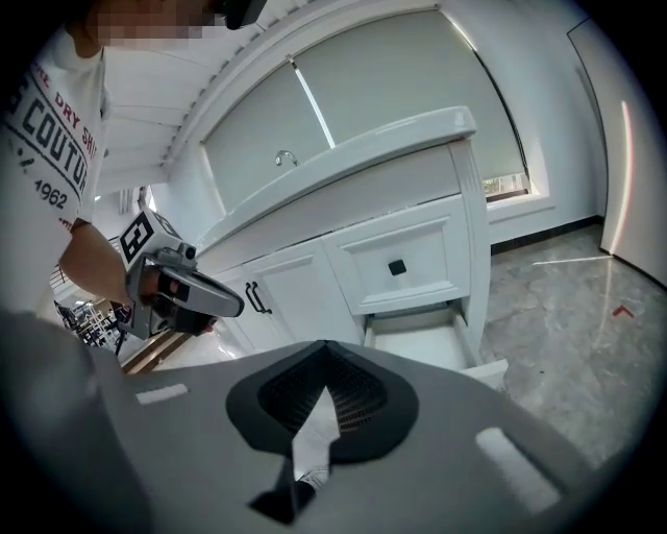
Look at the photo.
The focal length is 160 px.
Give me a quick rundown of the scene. A bright room with a white sink cabinet under a window with its blinds down, and a grey floor. Someone in a white printed T-shirt stands on the left holding a gripper device with a black-and-white marker on it. The gripper's own grey body fills the bottom of the view.
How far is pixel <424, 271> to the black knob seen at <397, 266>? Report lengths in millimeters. approx 67 millimeters
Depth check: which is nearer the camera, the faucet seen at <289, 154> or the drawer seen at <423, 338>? The drawer, I think.
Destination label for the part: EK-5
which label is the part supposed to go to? It should go to EK-5.
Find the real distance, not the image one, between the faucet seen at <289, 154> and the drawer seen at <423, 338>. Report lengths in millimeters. Close to 909 millimeters.
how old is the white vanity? Can't tell its age from the photo.
